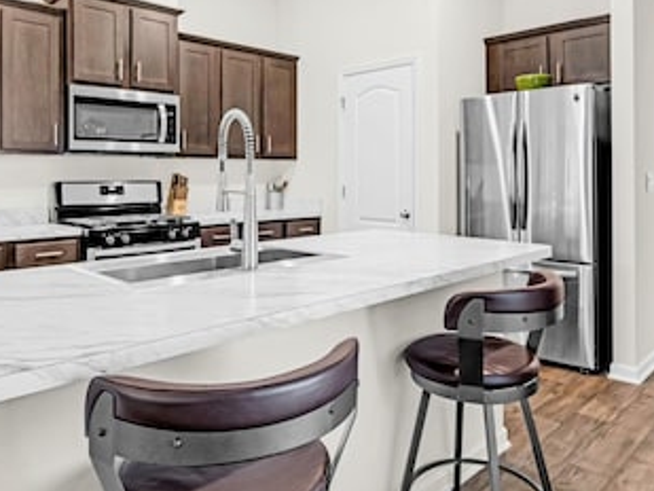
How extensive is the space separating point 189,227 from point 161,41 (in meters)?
1.33

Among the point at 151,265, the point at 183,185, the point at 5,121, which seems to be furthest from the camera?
the point at 183,185

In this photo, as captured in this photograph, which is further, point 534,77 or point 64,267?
point 534,77

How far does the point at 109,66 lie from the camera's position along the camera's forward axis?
3661 mm

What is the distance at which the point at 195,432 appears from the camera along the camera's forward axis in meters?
0.93

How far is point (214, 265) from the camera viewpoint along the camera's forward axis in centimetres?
207

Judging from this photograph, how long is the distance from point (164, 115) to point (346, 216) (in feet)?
5.28

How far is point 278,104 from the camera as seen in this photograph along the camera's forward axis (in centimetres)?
479

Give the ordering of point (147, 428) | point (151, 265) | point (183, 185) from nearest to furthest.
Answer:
1. point (147, 428)
2. point (151, 265)
3. point (183, 185)

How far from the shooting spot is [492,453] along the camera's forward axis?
1.70 meters

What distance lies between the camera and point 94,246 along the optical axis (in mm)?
3452

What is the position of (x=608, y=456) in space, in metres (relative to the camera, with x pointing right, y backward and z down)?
(1.23, -2.61, 0.90)

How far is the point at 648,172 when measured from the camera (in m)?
3.58

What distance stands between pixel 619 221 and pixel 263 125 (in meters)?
2.78

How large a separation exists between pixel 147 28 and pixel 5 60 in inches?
35.7

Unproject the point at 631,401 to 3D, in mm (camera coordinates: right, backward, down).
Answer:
(1662, -3209, 822)

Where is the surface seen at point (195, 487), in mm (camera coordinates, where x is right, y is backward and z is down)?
(-249, -1171, 451)

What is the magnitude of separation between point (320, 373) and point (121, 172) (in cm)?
353

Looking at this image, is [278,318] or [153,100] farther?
[153,100]

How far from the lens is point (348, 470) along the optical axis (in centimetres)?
189

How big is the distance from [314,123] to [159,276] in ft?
10.6

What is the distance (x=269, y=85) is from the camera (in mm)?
4712

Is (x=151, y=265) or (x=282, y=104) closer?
(x=151, y=265)
